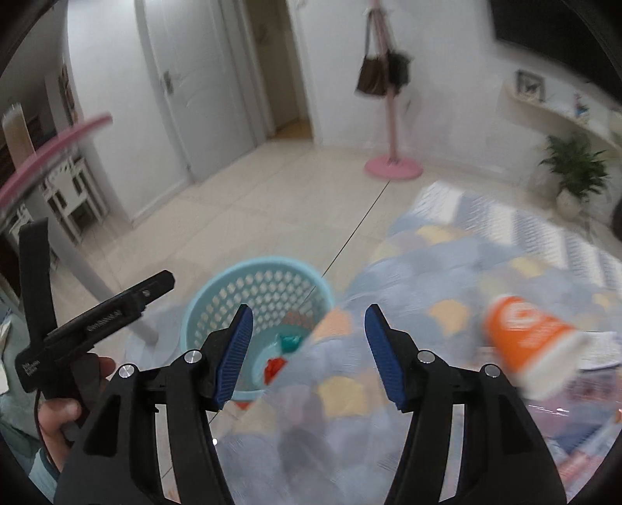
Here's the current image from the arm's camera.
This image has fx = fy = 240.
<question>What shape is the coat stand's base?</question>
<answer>Round and flat</answer>
<question>Compared with the patterned bedcover seen at column 447, row 272, is point column 503, row 187 closer to the camera? Answer in JSON.</question>
<answer>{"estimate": false}</answer>
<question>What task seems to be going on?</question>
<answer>Someone seems to be using hand-held grippers to tidy items into a basket.</answer>
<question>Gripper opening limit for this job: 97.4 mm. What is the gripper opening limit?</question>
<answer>The gripper opening limit is 97.4 mm.</answer>
<question>How much more distant than point column 455, row 139 is point column 138, row 234? I need it in centimetres. No need to be exact. Answer in JSON.</question>
<answer>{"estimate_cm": 19}</answer>
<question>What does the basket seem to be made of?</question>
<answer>Plastic</answer>
